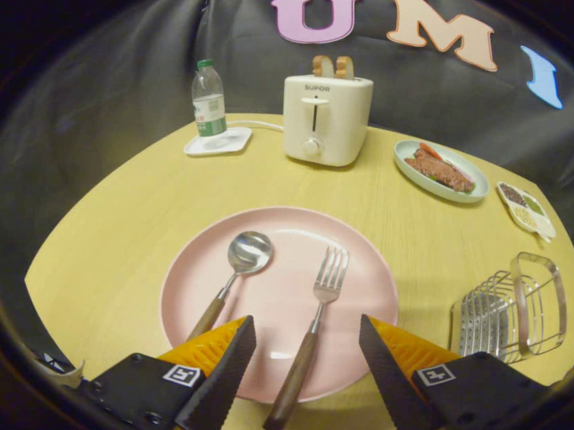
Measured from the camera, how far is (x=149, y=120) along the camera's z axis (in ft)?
2.124

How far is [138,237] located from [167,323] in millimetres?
166

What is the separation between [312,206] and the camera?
0.960ft

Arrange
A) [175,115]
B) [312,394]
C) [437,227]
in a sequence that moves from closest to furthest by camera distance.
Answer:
[312,394]
[437,227]
[175,115]

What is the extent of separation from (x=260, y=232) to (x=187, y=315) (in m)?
0.125

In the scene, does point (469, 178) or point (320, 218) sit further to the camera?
point (469, 178)

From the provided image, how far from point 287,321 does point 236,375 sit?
0.297ft

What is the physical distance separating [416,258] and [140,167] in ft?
1.788

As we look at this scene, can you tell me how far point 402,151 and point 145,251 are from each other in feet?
1.581

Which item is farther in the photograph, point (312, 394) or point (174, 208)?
point (174, 208)

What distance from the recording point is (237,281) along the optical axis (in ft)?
0.663

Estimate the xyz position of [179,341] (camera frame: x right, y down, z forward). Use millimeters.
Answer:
(-94, 116, 142)

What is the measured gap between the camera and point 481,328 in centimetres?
10.5

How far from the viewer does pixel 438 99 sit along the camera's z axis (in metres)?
0.462

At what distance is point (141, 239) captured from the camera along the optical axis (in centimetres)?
25.5

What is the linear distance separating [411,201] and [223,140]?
15.16 inches

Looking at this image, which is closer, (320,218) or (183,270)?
(183,270)

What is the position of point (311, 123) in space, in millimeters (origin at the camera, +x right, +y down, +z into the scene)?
(33, -159, 310)

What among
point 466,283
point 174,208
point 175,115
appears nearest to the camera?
point 466,283

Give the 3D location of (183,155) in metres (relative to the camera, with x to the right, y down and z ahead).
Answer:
(-0.226, -0.149, 0.431)

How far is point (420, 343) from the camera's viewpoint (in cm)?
8.3

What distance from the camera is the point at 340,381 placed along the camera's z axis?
4.54 inches

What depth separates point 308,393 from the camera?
0.109m
